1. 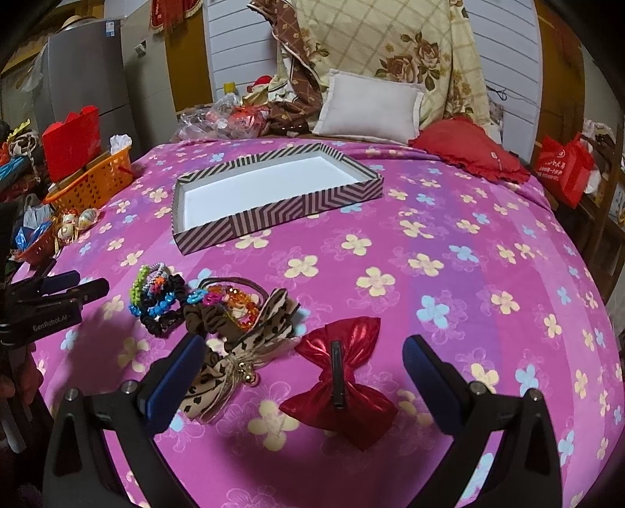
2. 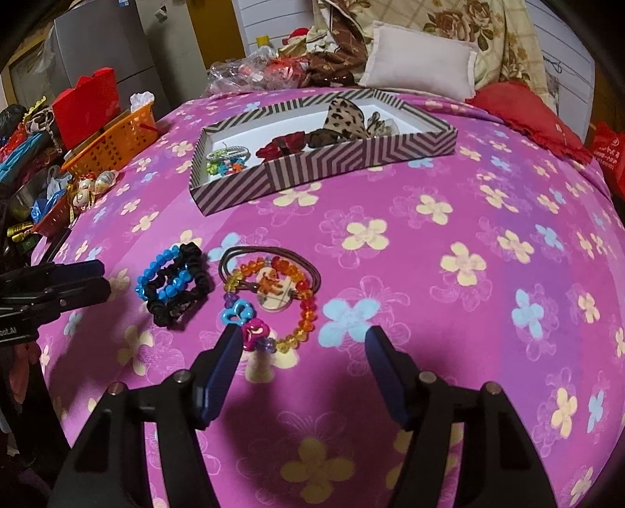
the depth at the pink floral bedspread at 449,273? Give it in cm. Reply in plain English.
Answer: Somewhere near 15.1 cm.
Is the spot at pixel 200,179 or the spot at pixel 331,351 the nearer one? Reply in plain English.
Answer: The spot at pixel 331,351, by the look of it.
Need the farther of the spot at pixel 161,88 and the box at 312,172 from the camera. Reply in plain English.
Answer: It's the spot at pixel 161,88.
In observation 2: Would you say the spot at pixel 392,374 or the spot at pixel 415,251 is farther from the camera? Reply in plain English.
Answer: The spot at pixel 415,251 is more distant.
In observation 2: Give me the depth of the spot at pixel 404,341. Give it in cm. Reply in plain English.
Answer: About 13.0 cm from the camera.
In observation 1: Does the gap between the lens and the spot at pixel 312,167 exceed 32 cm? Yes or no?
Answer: yes
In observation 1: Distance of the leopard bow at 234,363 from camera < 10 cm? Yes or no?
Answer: no
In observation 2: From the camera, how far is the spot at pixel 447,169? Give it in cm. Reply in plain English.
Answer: Around 22.9 cm.
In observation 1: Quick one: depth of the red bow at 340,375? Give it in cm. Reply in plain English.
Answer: That's 15.6 cm.
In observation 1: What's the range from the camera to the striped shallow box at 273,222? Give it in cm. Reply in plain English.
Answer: The camera is 32.3 cm from the striped shallow box at 273,222.
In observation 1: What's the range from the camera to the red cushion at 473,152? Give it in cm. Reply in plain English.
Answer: 48.9 cm.
